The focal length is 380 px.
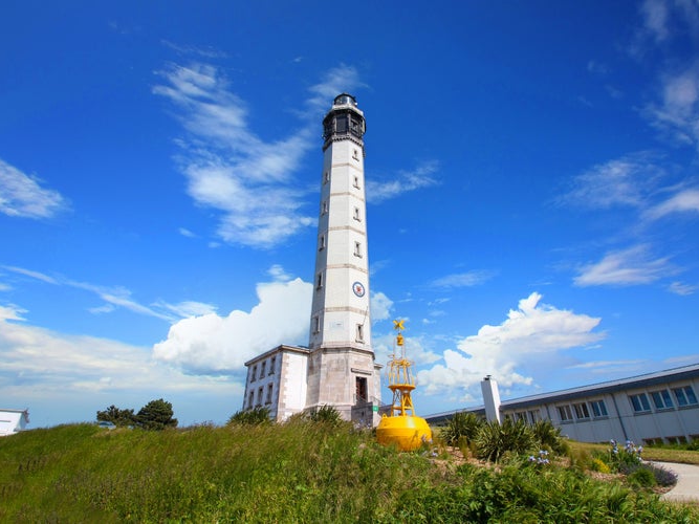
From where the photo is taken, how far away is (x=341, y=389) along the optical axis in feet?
90.9

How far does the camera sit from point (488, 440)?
465 inches

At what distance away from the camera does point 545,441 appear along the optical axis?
1257cm

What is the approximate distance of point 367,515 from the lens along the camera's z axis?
6.63 meters

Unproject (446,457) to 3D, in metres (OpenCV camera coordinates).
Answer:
(2.79, 5.59, 10.72)

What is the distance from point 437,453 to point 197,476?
693 centimetres

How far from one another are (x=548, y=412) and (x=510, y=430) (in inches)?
880

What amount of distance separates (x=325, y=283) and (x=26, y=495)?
22.9 meters

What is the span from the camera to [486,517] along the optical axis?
6.03 meters

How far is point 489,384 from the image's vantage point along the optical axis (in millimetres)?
26732

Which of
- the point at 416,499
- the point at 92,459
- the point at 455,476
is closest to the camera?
the point at 416,499

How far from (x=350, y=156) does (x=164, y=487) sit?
32.4 m

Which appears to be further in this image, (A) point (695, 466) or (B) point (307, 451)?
(A) point (695, 466)

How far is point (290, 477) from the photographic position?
313 inches

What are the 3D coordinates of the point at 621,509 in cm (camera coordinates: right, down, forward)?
(407, 370, 554)

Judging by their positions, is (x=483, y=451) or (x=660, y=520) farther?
(x=483, y=451)

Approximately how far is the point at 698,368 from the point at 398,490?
988 inches

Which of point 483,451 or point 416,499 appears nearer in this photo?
point 416,499

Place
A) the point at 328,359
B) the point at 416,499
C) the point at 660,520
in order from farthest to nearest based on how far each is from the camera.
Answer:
the point at 328,359
the point at 416,499
the point at 660,520

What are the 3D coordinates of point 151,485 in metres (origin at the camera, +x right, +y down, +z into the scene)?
(-4.06, 4.59, 7.85)

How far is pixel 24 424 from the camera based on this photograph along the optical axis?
56900 mm

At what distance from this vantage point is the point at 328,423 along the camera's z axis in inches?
516

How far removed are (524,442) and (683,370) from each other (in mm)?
19169
